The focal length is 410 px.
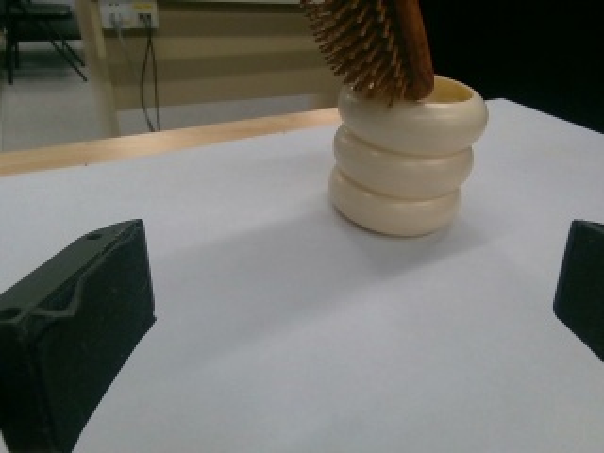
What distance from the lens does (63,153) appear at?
0.423m

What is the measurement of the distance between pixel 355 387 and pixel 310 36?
64.51 inches

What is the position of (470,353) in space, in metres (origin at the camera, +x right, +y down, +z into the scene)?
(0.091, 0.069, 0.218)

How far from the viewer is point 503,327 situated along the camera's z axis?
235mm

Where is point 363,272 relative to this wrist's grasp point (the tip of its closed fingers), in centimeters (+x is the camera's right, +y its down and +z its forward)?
(2.8, 2.8, 15.7)

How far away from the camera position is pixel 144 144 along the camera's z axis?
17.79 inches

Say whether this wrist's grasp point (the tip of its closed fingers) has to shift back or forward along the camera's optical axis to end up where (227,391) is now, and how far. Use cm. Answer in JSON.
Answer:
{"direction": "forward", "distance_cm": 7.9}

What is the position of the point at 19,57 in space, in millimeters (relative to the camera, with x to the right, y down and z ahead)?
(-2153, -1290, 3144)

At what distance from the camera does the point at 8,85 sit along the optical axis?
8.706ft

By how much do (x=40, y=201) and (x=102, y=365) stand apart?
0.294 m

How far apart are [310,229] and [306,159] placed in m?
0.119

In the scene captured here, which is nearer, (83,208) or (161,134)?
(83,208)

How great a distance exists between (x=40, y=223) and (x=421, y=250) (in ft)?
0.886

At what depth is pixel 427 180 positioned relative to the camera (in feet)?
0.885

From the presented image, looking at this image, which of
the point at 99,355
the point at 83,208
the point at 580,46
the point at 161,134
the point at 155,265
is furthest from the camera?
the point at 580,46

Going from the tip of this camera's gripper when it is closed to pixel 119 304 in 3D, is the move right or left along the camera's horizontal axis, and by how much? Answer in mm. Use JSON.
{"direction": "left", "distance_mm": 46}

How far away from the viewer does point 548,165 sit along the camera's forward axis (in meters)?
0.434

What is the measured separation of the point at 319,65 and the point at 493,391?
1.665 metres

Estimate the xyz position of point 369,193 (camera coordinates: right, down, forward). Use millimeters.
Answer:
(48, -23, 290)

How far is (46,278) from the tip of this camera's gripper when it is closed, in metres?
0.070

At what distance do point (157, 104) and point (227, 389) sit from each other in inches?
57.52

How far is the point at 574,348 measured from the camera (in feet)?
0.740

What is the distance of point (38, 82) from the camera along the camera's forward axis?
8.942 feet

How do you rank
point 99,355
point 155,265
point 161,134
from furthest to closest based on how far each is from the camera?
point 161,134
point 155,265
point 99,355

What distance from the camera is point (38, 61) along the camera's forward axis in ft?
10.252

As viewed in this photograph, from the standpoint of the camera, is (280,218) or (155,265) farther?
(280,218)

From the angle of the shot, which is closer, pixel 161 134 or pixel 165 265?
pixel 165 265
